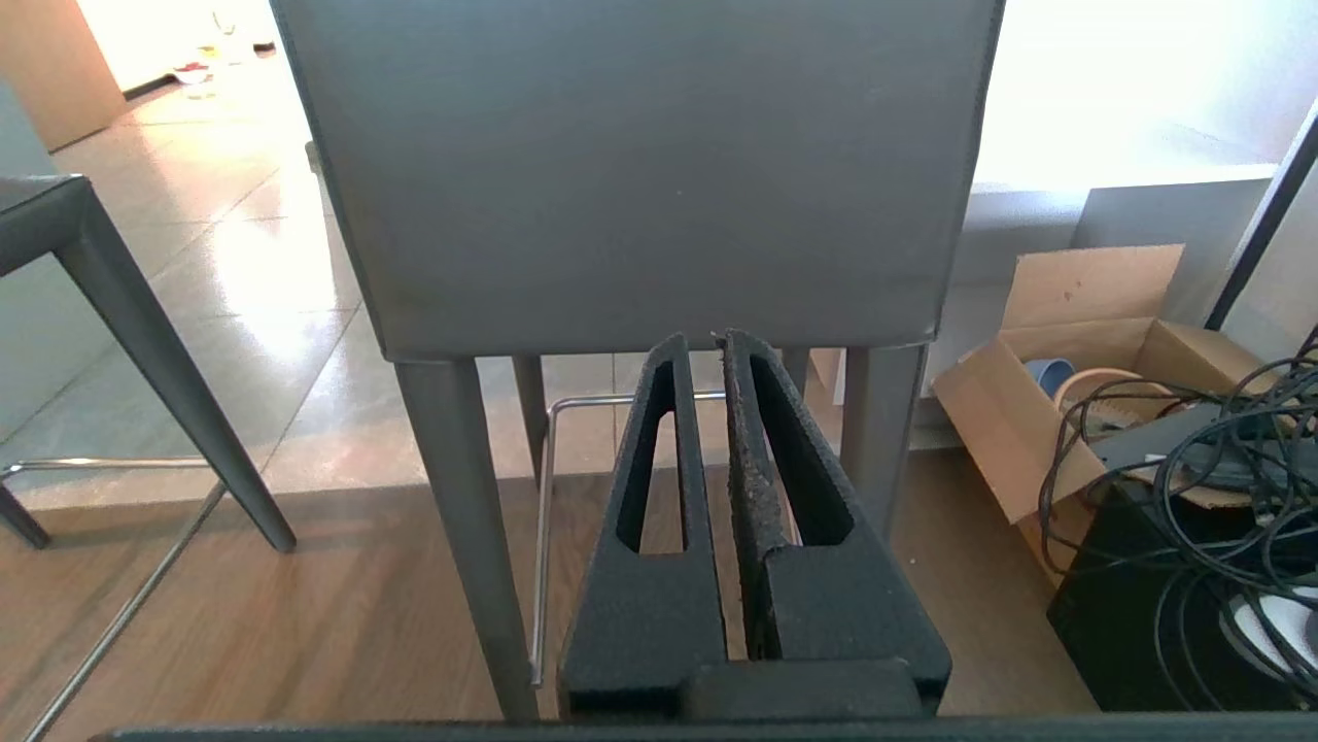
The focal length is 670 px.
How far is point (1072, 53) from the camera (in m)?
1.05
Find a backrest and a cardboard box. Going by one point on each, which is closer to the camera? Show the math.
Backrest: at (629, 171), depth: about 36.2 cm
Cardboard box: at (1086, 292), depth: about 95.7 cm
Compare the depths: 36.2 < 95.7
Closer to the camera: backrest
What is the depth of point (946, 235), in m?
0.39
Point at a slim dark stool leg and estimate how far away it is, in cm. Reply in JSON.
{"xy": [98, 264], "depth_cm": 65.4}
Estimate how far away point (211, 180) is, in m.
2.24
